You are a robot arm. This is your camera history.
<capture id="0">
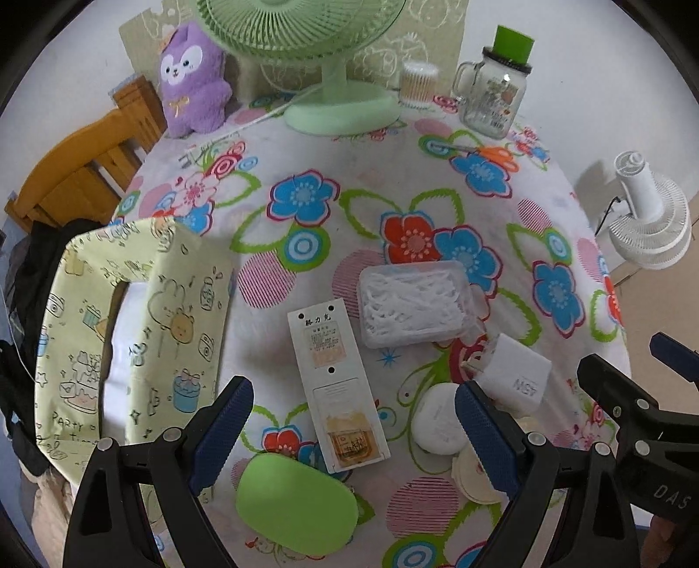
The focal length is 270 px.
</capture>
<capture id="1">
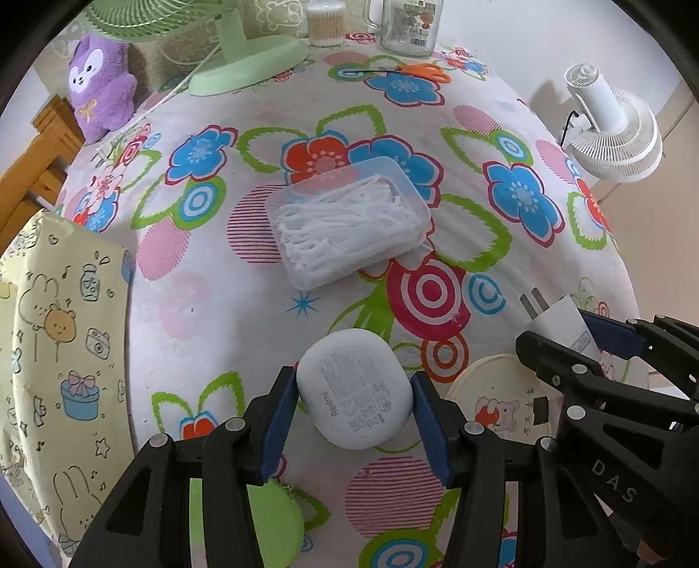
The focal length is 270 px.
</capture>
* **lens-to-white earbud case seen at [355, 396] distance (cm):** 10.3
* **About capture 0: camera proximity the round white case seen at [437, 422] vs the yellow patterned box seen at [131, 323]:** round white case
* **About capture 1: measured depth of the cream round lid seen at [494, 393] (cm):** 13.2
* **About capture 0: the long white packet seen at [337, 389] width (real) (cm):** 4.4
